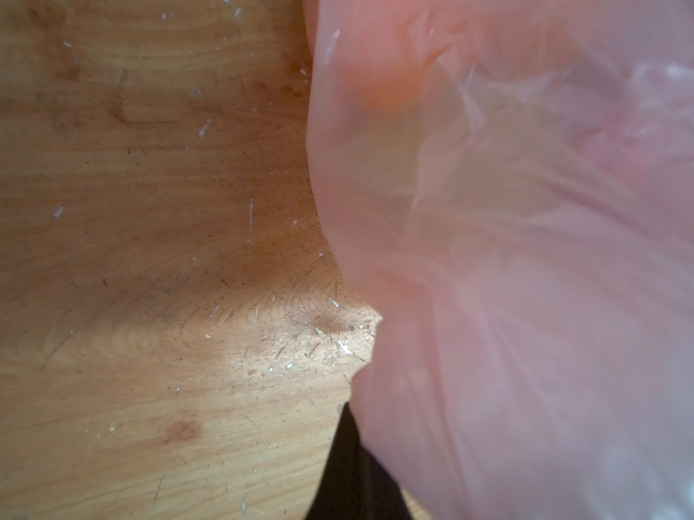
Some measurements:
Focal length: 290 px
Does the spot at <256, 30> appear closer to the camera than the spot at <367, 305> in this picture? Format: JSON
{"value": true}
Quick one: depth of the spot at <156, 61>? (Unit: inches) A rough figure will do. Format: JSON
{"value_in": 5}
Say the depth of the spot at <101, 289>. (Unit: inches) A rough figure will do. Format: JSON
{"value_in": 5}
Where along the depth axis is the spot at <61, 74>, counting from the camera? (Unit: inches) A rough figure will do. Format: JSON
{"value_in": 5}
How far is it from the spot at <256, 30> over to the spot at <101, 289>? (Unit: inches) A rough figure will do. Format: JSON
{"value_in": 5}
